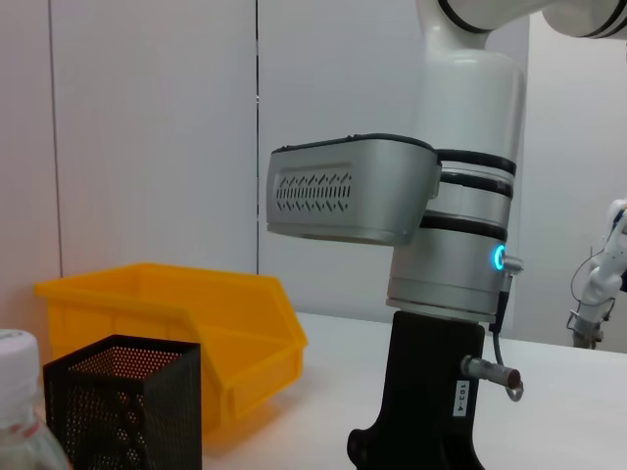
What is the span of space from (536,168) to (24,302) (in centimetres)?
205.2

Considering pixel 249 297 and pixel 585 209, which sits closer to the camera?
pixel 249 297

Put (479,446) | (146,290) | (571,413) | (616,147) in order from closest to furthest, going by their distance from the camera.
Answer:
1. (479,446)
2. (571,413)
3. (146,290)
4. (616,147)

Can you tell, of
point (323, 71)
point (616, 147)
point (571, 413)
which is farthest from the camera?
point (616, 147)

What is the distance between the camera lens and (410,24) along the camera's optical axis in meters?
0.835

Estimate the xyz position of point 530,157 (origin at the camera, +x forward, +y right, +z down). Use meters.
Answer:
(2.255, 0.838, -0.303)

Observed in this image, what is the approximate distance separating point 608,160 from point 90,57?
79.69 inches

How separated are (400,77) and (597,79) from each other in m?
1.623

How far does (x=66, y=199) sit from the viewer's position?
607mm

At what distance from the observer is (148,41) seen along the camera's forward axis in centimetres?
70.8

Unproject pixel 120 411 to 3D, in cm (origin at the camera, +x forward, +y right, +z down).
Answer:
(35.1, -10.9, 10.2)

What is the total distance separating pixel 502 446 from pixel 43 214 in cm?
46.7

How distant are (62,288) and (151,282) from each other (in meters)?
0.123

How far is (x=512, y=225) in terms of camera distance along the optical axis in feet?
2.688

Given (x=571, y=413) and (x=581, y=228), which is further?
(x=581, y=228)

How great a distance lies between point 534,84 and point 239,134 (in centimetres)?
167.0

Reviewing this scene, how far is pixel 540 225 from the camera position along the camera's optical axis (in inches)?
89.45

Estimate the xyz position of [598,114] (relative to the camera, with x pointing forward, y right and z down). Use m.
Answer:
(2.164, 1.044, -0.445)

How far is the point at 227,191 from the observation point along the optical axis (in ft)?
2.882

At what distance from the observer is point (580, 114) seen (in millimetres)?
2183

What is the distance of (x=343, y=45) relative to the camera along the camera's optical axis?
2.873ft

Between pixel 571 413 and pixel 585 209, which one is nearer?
pixel 571 413

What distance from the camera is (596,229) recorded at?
220.8cm
